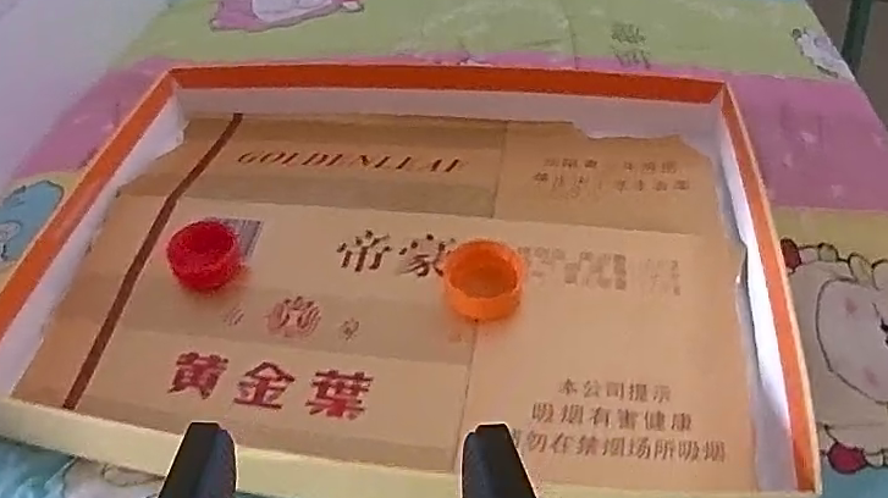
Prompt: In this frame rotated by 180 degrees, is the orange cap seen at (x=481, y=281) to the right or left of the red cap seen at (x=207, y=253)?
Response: Left.

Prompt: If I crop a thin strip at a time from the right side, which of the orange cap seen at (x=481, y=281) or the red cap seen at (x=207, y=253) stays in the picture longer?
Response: The red cap.

